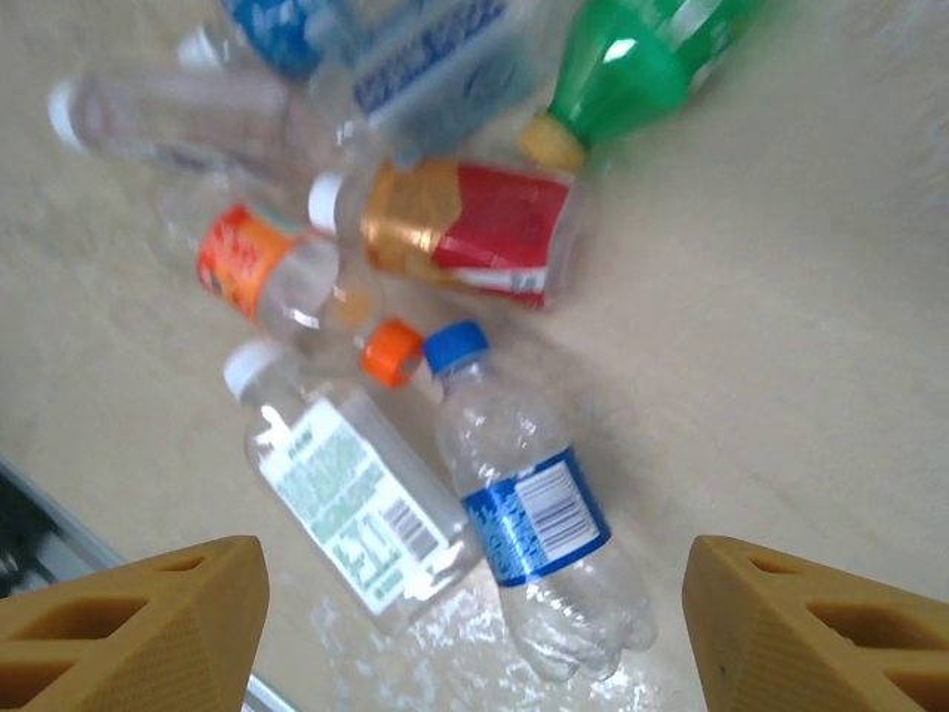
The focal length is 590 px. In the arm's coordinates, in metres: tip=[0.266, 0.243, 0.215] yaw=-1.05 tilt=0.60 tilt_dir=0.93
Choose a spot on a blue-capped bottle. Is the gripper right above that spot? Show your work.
Blue-capped bottle: at (527, 505)
Spot straight below the gripper: (578, 461)
Gap right in the picture: about -0.019 m
Gap up in the picture: about -0.017 m
Picture right, in the arm's axes = (cos(yaw), sin(yaw)) = (cos(-1.05), sin(-1.05)) = (0.498, -0.867)
Picture up, in the arm's axes = (-sin(yaw), cos(yaw)) = (0.867, 0.498)
Move = gap right * picture right + gap up * picture up = -0.019 * (0.498, -0.867) + (-0.017) * (0.867, 0.498) = (-0.024, 0.008) m
Goal = tip + move = (0.266, 0.243) + (-0.024, 0.008) = (0.242, 0.251) m
Distance to move = sqrt((-0.024)^2 + 0.008^2) = 0.025 m
Lined up (within 0.02 m)? 0.025 >= 0.02, so no
